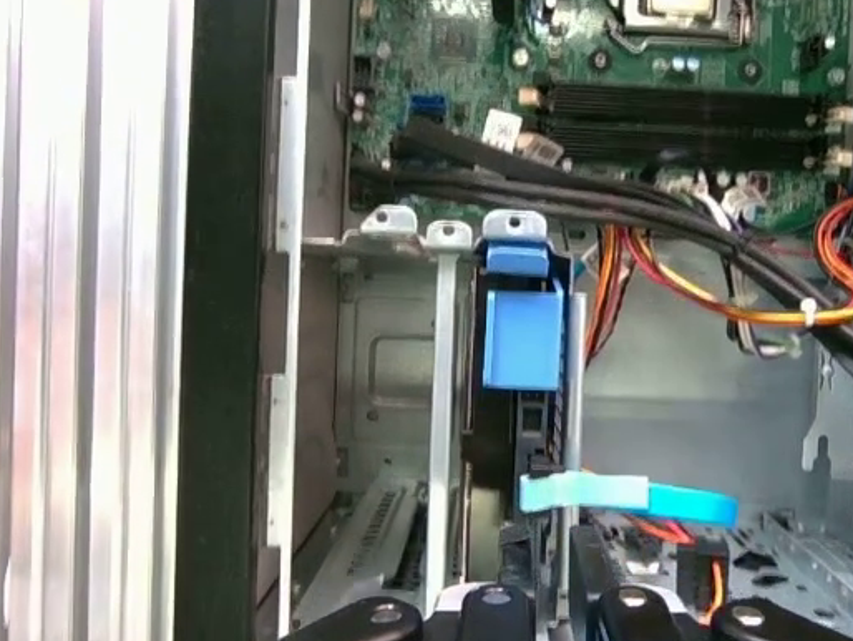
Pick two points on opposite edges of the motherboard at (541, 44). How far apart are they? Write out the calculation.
Actual size ≈ 24.4 cm
Endpoints: (354, 35), (848, 60)
Apparent size = √((848 − 354)² + (60 − 35)²) = 495 px
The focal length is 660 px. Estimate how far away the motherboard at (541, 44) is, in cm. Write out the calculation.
Distance = focal length × actual size / apparent size = 660 × 24.4 / 495 = 32.5 cm
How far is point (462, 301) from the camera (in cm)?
18.7
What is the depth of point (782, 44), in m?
0.324
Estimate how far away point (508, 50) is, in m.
0.318
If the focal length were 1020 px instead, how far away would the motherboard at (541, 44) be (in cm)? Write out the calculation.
Distance = focal length × actual size / apparent size = 1020 × 24.4 / 495 = 50.3 cm
